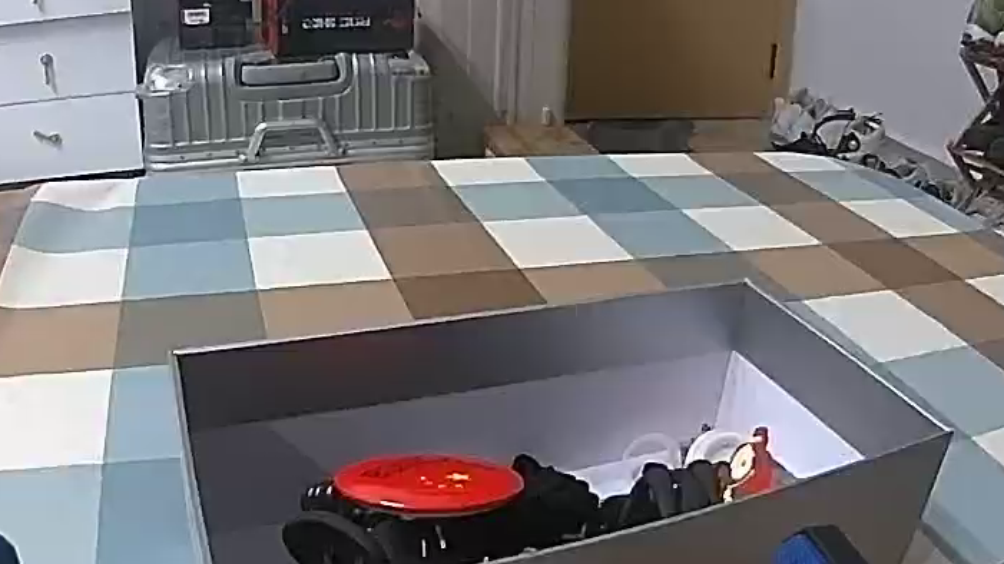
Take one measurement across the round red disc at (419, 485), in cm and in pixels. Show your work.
True span ≈ 4.3 cm
Edges: (332, 485), (523, 485)
Apparent span = 523 - 332 = 191 px
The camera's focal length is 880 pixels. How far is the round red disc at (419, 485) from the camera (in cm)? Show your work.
Distance from the camera = focal length · true span / apparent span = 880 · 4.3 / 191 = 19.8 cm
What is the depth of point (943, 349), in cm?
35.8
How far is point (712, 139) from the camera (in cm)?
215.1
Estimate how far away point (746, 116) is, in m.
2.352
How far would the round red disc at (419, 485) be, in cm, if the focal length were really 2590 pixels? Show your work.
Distance from the camera = focal length · true span / apparent span = 2590 · 4.3 / 191 = 58.3 cm
